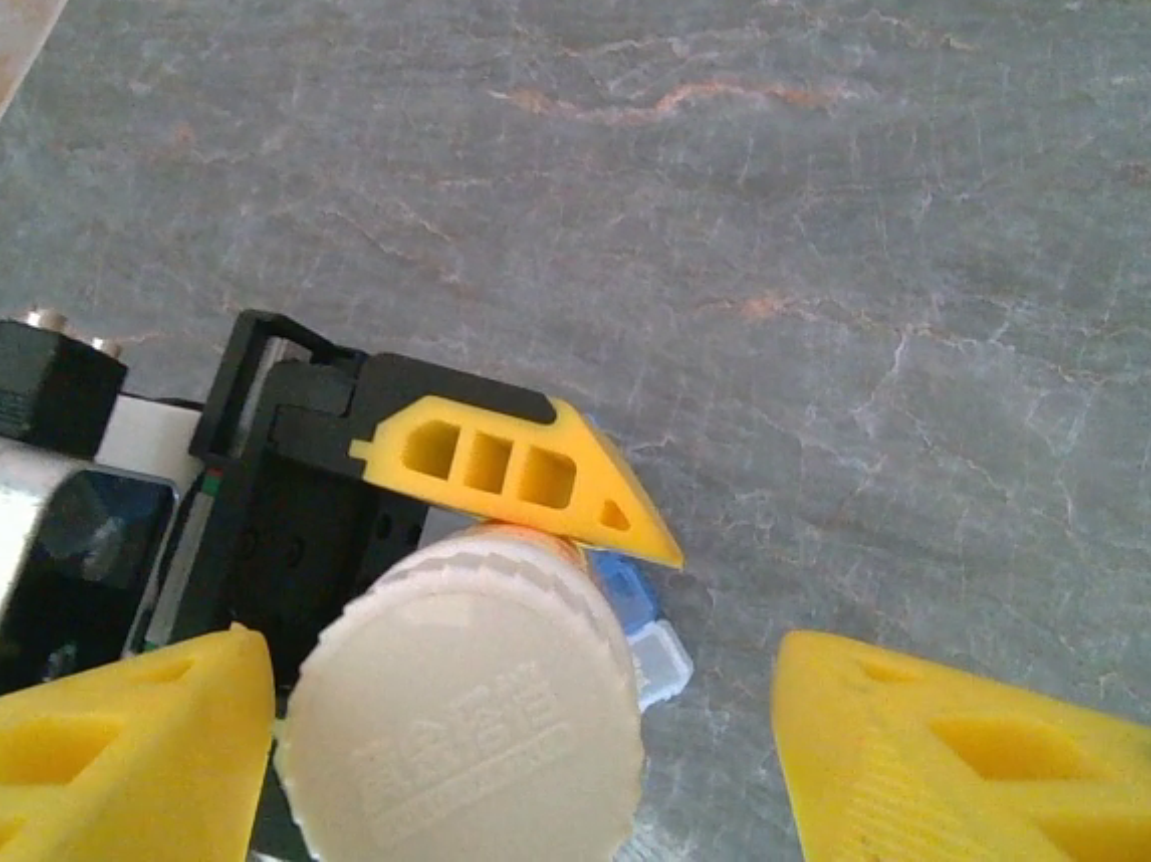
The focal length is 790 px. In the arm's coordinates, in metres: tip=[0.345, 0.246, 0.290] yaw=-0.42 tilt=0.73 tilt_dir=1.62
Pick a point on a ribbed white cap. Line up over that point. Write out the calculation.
Ribbed white cap: pixel (465, 722)
Spot straight below the gripper: (523, 668)
Gap right in the image ≈ -0.005 m
Gap up in the image ≈ -0.004 m
Image right, in the arm's axes = (cos(yaw), sin(yaw)) = (cos(-0.42), sin(-0.42)) = (0.913, -0.408)
Image up, in the arm's axes = (-sin(yaw), cos(yaw)) = (0.408, 0.913)
Move = gap right · image right + gap up · image up = -0.005 · (0.913, -0.408) + (-0.004) · (0.408, 0.913) = (-0.006, -0.002) m
Target = tip + move = (0.345, 0.246) + (-0.006, -0.002) = (0.339, 0.244) m
Distance to move = √((-0.006)² + (-0.002)²) = 0.006 m
Lined up before the move (within 0.02 m)? 0.006 < 0.02, so yes
